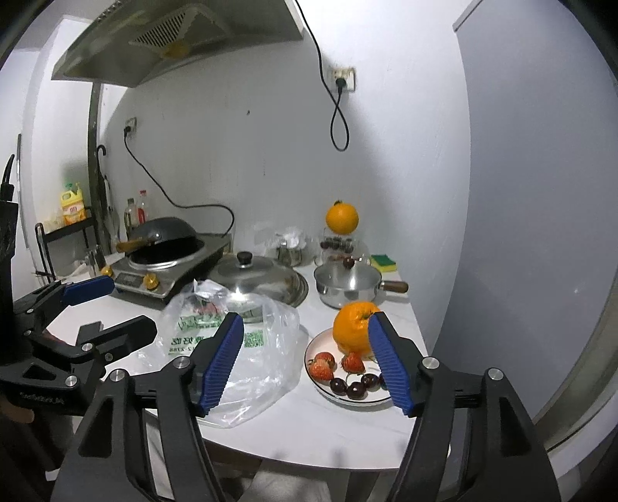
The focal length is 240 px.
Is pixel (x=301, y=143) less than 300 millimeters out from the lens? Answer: no
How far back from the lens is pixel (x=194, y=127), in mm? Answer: Close to 785 millimeters.
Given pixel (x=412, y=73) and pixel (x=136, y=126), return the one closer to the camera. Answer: The nearer one is pixel (x=412, y=73).
